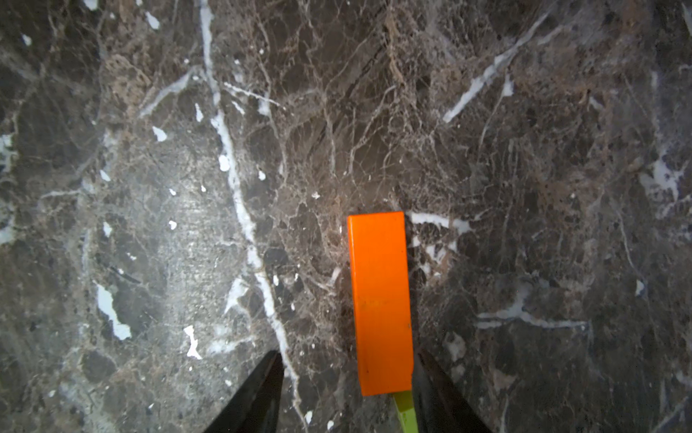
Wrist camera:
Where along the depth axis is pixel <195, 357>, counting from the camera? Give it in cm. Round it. It's roughly 13 centimeters from the lens.
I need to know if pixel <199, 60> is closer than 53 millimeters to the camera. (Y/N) N.
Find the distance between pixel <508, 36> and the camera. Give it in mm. Estimated at 140 millimeters.
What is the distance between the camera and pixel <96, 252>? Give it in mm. The depth is 129 millimeters.
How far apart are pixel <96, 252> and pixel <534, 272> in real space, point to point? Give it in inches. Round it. Estimated: 10 inches.
